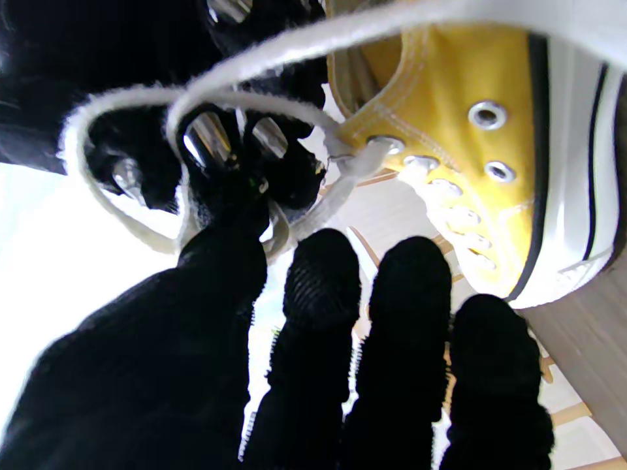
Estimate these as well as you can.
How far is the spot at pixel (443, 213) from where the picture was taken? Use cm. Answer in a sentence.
The camera is separated from the spot at pixel (443, 213) by 14.1cm.
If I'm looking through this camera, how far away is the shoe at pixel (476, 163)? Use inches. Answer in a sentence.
From the viewpoint of this photo, the shoe at pixel (476, 163) is 4.2in away.
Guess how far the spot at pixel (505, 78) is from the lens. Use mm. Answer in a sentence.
The range from the camera to the spot at pixel (505, 78) is 85mm.
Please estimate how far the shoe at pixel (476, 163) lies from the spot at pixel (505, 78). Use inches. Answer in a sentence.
A straight line from the shoe at pixel (476, 163) to the spot at pixel (505, 78) would be 1.1in long.
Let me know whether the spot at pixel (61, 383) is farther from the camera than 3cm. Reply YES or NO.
YES.
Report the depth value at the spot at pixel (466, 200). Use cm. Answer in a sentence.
Relative to the camera, the spot at pixel (466, 200) sits at a depth of 12.4cm.
